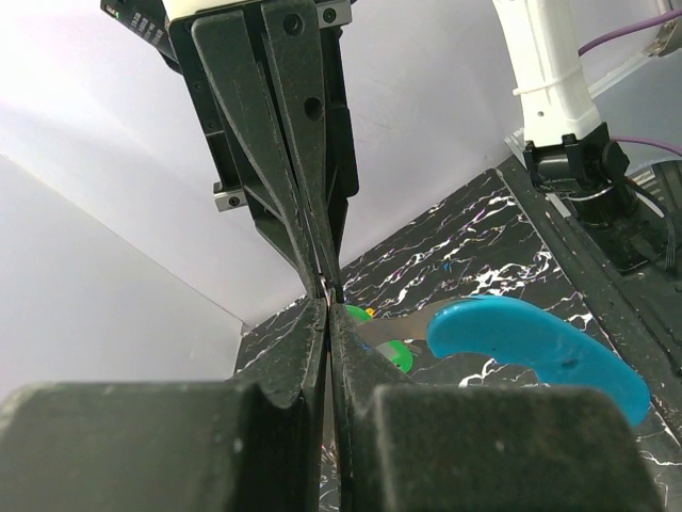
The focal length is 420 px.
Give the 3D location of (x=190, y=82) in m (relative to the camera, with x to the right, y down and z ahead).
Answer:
(-0.063, -0.078, 0.183)

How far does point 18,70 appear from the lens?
68.1 centimetres

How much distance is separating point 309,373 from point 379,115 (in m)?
0.721

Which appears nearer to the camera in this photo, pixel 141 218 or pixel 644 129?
pixel 644 129

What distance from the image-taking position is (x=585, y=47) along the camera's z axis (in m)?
0.655

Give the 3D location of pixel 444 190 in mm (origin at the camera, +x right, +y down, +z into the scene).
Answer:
(220, -136, 822)

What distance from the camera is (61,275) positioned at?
0.767 meters

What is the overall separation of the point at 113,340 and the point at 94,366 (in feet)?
0.211

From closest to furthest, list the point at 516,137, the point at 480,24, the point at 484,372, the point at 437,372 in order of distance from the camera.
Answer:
the point at 484,372 → the point at 437,372 → the point at 480,24 → the point at 516,137

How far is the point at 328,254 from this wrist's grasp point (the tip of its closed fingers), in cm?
2.9

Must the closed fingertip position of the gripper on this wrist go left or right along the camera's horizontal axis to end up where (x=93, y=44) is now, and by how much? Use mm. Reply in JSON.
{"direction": "left", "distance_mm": 378}

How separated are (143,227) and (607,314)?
0.845 m

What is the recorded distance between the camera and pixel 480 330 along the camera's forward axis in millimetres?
152

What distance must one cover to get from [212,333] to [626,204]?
84.8 centimetres

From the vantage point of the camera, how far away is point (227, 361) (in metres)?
0.988

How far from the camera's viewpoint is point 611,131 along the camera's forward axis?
620mm

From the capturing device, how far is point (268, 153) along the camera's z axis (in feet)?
0.562

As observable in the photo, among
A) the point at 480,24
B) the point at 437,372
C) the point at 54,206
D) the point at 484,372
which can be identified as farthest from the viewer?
the point at 54,206

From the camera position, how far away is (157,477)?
0.030 metres

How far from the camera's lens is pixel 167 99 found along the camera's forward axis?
71.0 cm

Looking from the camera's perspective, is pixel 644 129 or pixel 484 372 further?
pixel 644 129

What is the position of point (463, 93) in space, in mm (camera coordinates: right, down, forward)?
(225, -287, 719)

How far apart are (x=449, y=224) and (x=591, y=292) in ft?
0.968

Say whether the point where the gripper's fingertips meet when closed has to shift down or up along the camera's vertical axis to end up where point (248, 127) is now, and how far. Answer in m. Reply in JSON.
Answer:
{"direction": "up", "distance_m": 0.072}

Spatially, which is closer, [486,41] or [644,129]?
[644,129]

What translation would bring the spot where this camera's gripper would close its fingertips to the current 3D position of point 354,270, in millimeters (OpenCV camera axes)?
(46, 5, 731)

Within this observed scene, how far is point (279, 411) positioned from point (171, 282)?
3.278ft
